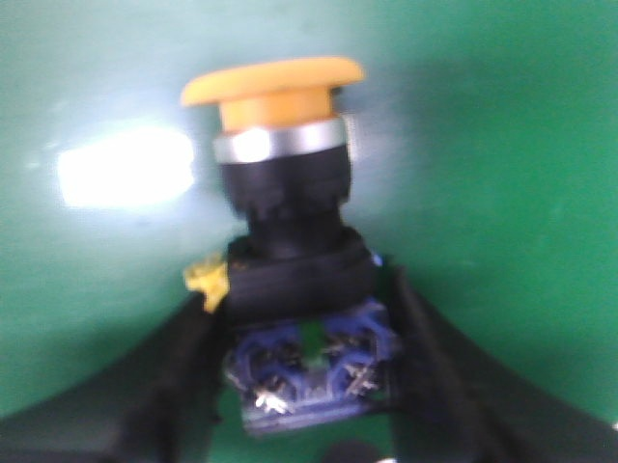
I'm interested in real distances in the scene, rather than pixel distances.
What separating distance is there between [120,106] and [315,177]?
5.7 cm

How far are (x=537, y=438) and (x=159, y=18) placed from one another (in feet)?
0.380

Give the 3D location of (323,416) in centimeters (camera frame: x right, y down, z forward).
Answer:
(0.3, 4.8, 11.0)

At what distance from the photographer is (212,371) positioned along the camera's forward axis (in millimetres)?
104

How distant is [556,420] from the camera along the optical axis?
6.8 centimetres

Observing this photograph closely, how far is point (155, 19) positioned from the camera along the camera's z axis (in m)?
0.117

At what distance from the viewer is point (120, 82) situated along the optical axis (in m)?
0.119

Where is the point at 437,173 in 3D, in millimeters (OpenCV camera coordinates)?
(34, -10, 127)

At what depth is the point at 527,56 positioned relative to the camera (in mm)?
123

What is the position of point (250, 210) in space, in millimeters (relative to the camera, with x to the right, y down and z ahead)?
(-13, 0, 100)

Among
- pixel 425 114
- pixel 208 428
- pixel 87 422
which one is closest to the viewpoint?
pixel 87 422

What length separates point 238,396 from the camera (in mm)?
133

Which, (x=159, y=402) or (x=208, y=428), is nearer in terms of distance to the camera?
(x=159, y=402)

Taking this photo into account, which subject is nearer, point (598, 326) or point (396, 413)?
point (396, 413)

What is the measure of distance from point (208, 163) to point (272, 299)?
42 millimetres

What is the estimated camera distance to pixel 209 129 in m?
0.122

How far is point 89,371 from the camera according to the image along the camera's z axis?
13.0cm

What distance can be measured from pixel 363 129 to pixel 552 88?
0.166 ft

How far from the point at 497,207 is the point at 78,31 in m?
0.116

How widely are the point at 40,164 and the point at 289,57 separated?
0.069m

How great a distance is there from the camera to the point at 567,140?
0.417 feet

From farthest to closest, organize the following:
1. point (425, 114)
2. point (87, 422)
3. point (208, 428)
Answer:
point (425, 114) → point (208, 428) → point (87, 422)

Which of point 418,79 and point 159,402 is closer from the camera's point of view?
point 159,402
